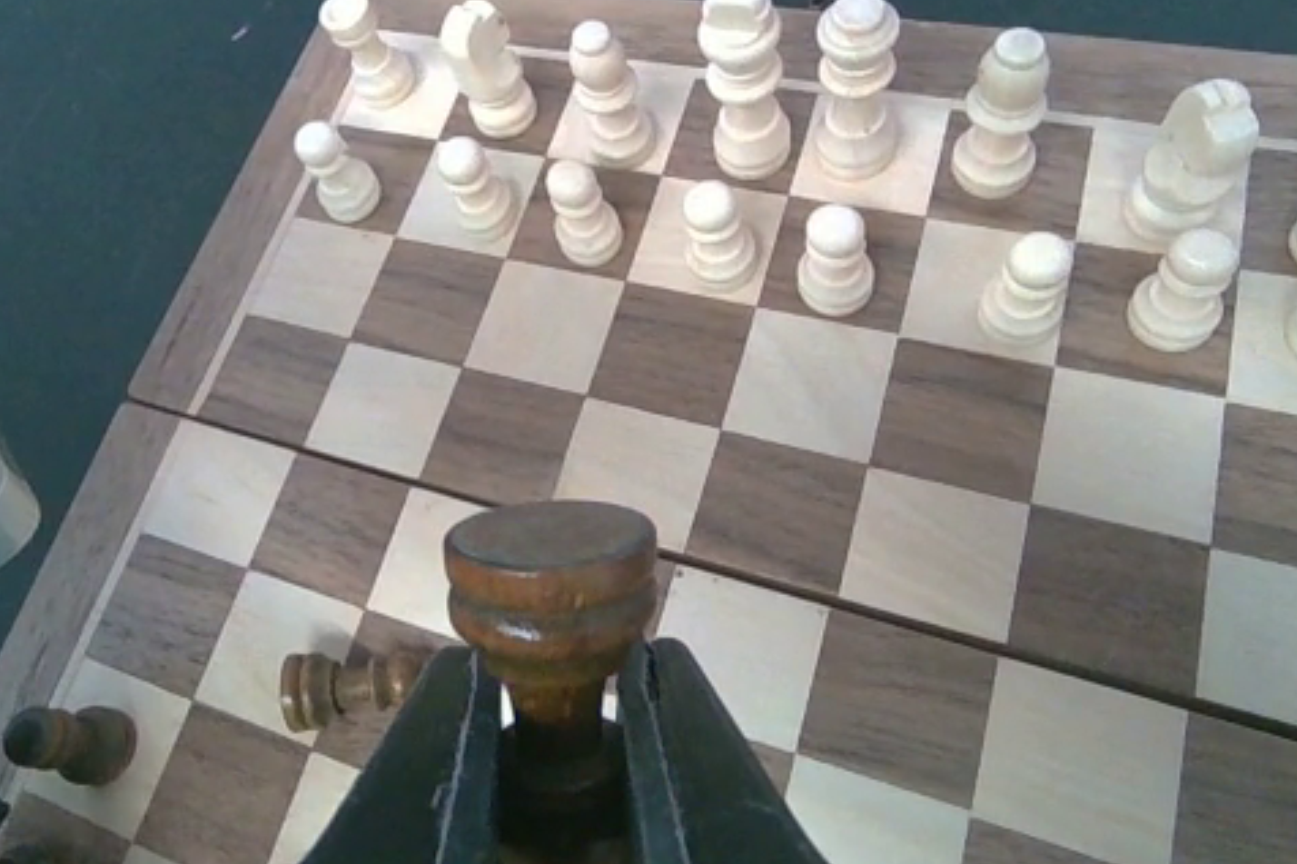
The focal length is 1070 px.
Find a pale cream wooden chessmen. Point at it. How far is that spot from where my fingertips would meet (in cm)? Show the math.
Where the fingertips would meet: at (556, 701), depth: about 9.6 cm
Pale cream wooden chessmen: at (993, 156), depth: about 22.6 cm
Forward = object depth - fingertip depth = 22.6 - 9.6 = 13.0 cm
Right of the fingertips: about 9.7 cm
Down from the fingertips: about -7.0 cm
Distance = sqrt(forward^2 + right^2 + down^2) = sqrt(13.0^2 + 9.7^2 + (-7.0)^2) = 17.7 cm
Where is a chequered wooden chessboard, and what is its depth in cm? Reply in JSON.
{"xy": [1164, 524], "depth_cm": 19.6}
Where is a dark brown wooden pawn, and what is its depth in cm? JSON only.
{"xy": [85, 748], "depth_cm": 21.6}
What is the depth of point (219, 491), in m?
0.249
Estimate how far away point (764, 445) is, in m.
0.222
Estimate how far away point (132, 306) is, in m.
0.312
